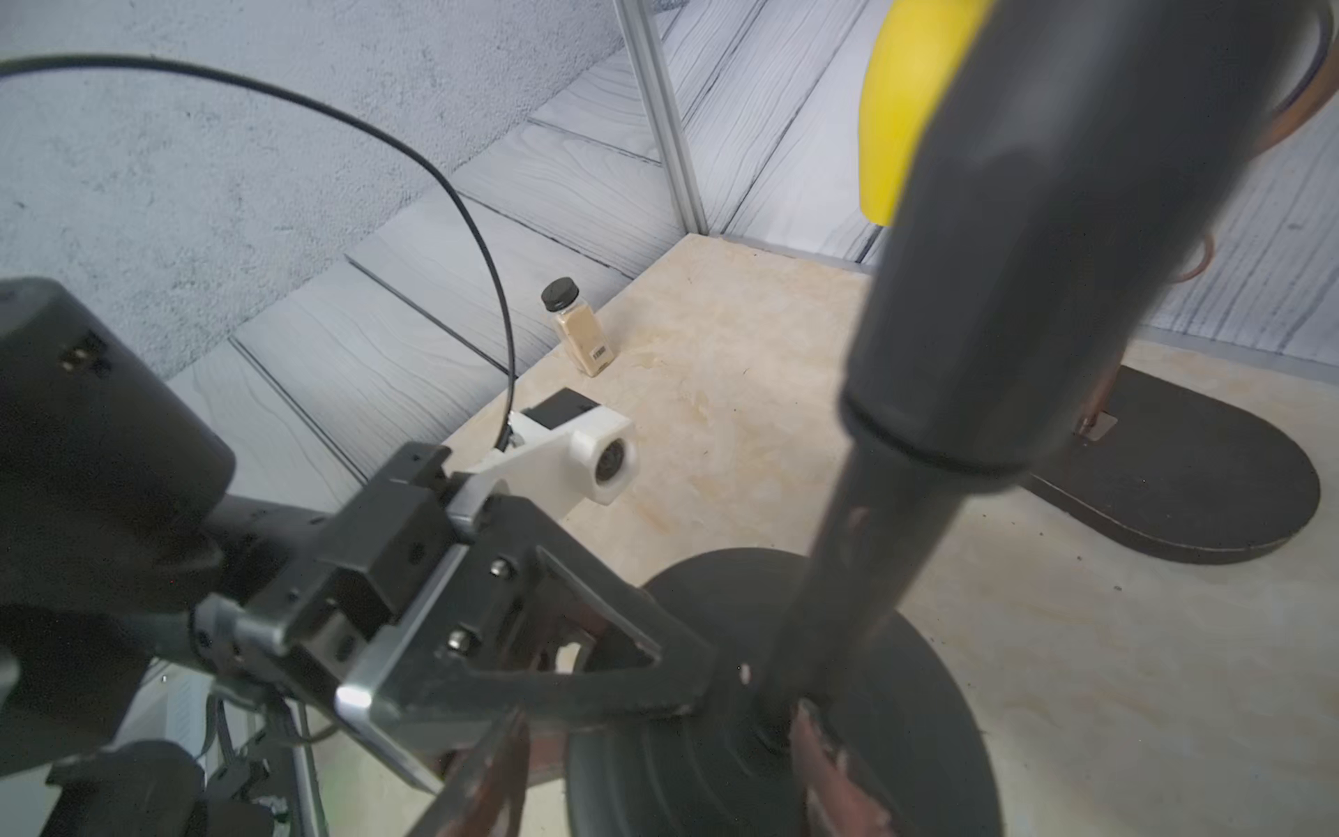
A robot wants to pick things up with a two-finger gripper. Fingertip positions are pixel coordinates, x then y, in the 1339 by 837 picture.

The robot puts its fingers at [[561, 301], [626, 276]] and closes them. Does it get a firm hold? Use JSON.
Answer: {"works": false, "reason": "slips"}

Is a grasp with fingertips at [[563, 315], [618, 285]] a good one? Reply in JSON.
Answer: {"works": false, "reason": "finger_hits_object"}

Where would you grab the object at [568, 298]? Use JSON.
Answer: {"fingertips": [[548, 329], [587, 296]]}

